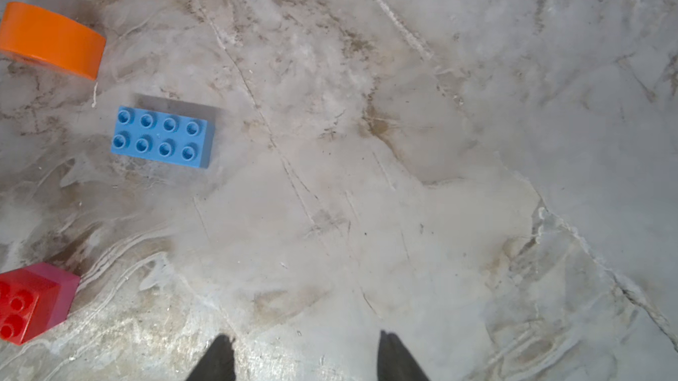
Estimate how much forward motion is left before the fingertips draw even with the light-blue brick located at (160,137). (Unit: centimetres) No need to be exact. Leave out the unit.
15

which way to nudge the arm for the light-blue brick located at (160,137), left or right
left

